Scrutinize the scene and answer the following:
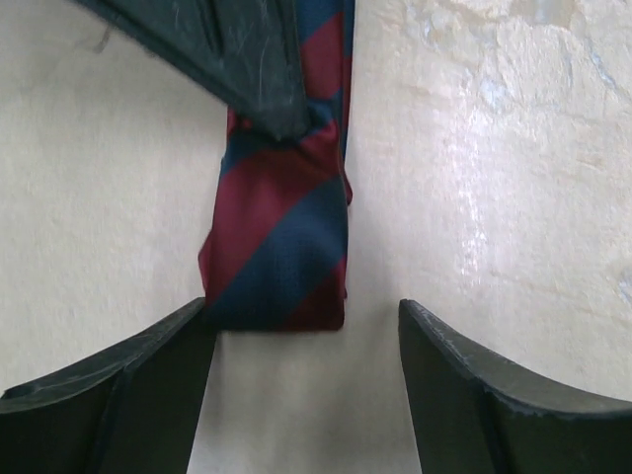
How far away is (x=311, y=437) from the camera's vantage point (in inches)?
5.96

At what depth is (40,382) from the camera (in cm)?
8.0

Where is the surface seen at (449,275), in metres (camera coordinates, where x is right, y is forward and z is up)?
(0.049, 0.156, -0.014)

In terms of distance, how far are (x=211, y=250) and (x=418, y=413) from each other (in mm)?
78

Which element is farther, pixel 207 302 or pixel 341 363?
pixel 341 363

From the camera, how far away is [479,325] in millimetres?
154

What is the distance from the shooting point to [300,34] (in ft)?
0.52

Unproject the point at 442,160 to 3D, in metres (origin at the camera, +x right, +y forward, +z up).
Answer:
(0.048, 0.160, 0.029)

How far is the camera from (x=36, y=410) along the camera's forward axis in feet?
0.19

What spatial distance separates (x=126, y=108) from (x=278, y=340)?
10.5cm

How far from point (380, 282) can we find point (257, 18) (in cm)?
9.5

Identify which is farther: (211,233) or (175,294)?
(175,294)

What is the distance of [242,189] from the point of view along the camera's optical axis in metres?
0.13

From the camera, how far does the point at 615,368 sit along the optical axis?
5.97 inches

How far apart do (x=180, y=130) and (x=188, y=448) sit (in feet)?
0.36

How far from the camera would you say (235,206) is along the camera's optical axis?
5.22 inches
